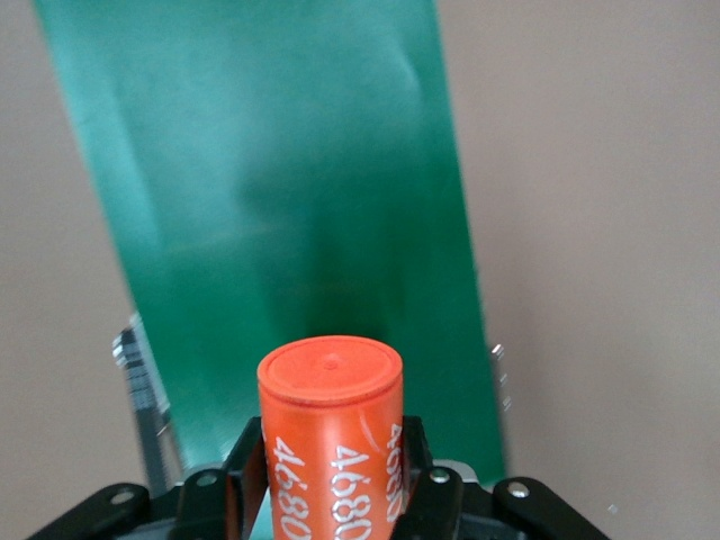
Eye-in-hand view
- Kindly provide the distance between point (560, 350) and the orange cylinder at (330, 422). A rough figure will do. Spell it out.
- Two hundred seventeen millimetres
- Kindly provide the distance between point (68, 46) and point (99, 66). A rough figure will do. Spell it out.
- Twelve millimetres
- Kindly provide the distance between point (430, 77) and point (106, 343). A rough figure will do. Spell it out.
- Two hundred twenty-eight millimetres
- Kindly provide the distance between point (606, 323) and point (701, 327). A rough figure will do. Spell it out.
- Seventy-two millimetres
